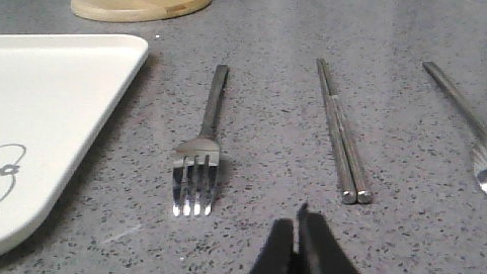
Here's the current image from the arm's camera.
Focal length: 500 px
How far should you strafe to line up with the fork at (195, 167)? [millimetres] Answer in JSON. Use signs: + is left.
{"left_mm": 53}
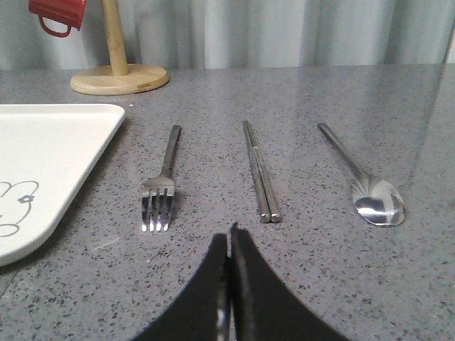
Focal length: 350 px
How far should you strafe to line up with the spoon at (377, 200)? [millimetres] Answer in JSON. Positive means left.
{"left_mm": -108}
